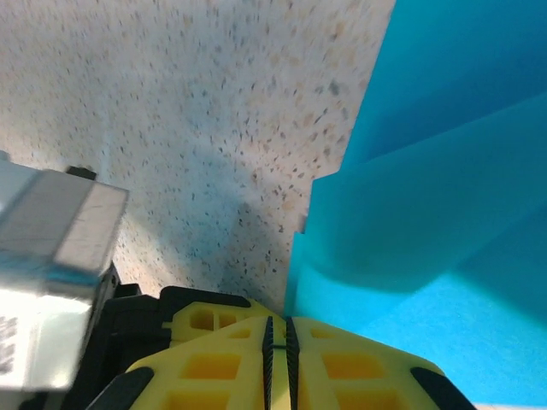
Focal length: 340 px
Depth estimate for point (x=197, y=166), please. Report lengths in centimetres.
About 17.1cm.

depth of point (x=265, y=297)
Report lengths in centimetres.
About 16.3cm.

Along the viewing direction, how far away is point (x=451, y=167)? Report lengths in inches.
About 3.7in.

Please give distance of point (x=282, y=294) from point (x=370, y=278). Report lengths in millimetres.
About 48mm.

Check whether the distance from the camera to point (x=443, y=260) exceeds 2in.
Yes.

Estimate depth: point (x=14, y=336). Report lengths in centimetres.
About 7.1cm.

